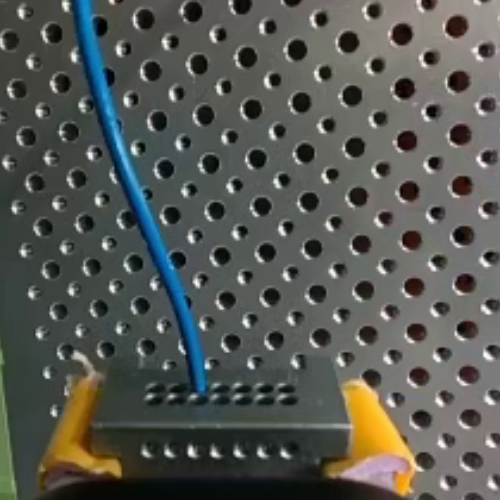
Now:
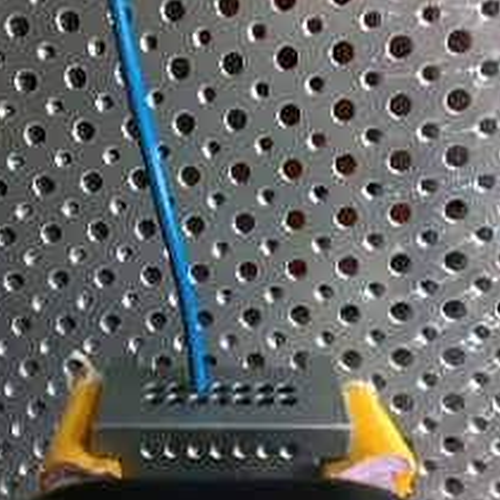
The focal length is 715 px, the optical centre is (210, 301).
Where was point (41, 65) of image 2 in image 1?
[223, 148]
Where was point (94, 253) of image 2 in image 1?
[265, 317]
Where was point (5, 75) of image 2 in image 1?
[190, 157]
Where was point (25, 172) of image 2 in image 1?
[203, 244]
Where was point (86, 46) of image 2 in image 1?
[267, 129]
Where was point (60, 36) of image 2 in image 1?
[242, 122]
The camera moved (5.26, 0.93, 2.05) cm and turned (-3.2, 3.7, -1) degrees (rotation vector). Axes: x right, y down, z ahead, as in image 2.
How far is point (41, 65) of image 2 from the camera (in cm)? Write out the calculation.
Match in image 1: (223, 148)
Lens distortion: small
With the camera's turn undone = (223, 148) rotated by (3.2, -3.7, 1) degrees = (180, 105)
Parallax in x = 180 − 41 = 139 px
Pixels from centre = 180 − 210 = -30 px
Depth = (focal length × move right − pixels from centre × move ahead) ÷ parallax = (715 × 5.26 − (-30) × 2.05) ÷ 139 = (3760.9 − (-61.5)) ÷ 139 = 3822.4 ÷ 139 = 27.5 cm
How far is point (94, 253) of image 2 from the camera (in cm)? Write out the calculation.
Match in image 1: (265, 317)
Lens distortion: small
With the camera's turn undone = (265, 317) rotated by (3.2, -3.7, 1) degrees = (219, 278)
Parallax in x = 219 − 94 = 125 px
Pixels from centre = 219 − 210 = 9 px
Depth = (focal length × move right − pixels from centre × move ahead) ÷ parallax = (715 × 5.26 − 9 × 2.05) ÷ 125 = (3760.9 − 18.45) ÷ 125 = 3742.45 ÷ 125 = 29.9 cm
